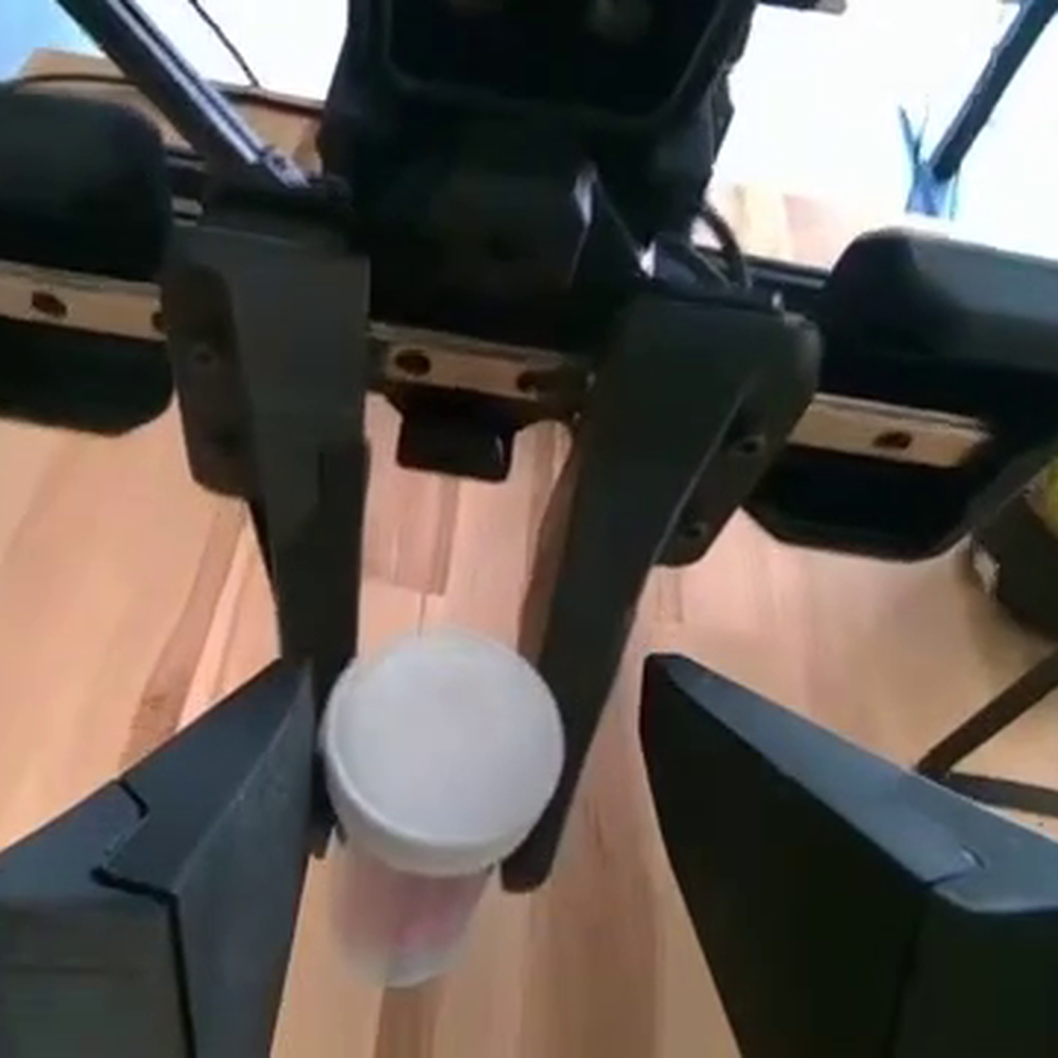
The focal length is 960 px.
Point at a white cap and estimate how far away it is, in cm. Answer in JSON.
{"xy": [439, 733], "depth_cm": 9.9}
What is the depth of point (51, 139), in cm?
12.8
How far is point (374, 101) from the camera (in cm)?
14.0
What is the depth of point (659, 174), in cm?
14.2
